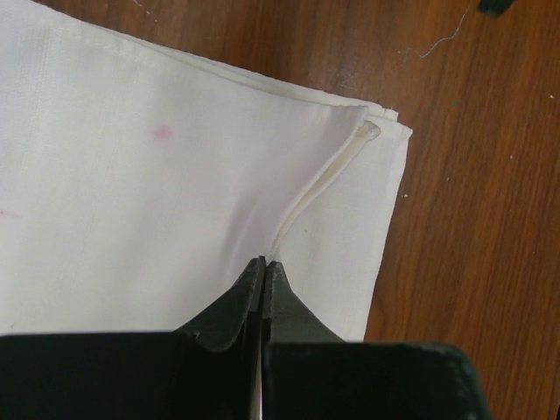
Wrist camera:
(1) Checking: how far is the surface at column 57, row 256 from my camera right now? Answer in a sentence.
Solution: Its depth is about 176 millimetres.
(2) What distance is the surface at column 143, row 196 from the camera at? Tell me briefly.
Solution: Looks like 181 millimetres.
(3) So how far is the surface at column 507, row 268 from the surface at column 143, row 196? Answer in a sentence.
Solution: It's about 234 millimetres.
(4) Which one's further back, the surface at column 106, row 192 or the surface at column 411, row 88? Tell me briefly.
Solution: The surface at column 411, row 88, I'd say.
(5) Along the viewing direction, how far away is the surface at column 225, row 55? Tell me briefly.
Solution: 186 millimetres from the camera.
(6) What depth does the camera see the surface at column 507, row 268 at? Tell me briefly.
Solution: Depth: 227 millimetres.
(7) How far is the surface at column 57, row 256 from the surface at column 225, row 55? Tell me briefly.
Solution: About 139 millimetres apart.
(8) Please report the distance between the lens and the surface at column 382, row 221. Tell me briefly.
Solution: Estimated at 207 millimetres.
